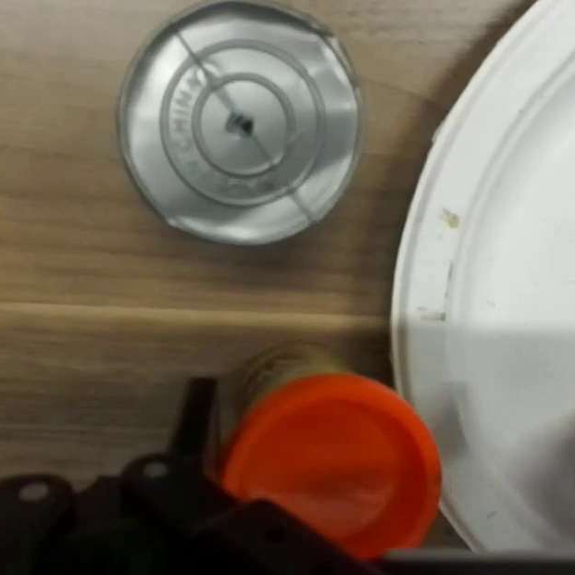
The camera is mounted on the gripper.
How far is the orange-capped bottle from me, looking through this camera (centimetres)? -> 14.8 cm.
